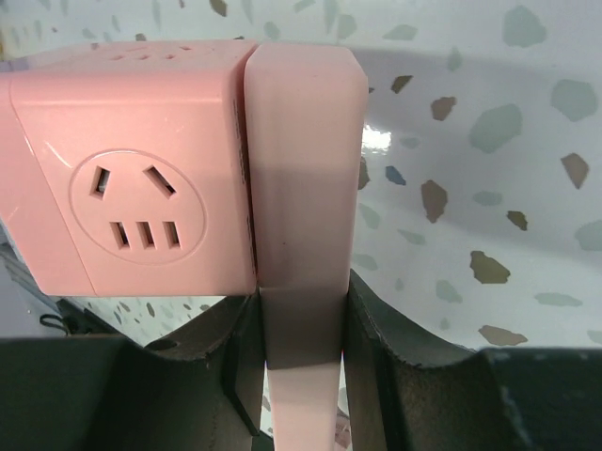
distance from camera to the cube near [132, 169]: 7.9 centimeters.
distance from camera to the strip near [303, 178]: 8.5 centimeters.
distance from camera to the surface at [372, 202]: 18.9 centimeters.
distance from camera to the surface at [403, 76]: 15.4 centimeters.
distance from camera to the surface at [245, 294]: 10.5 centimeters.
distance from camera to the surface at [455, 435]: 4.0 centimeters.
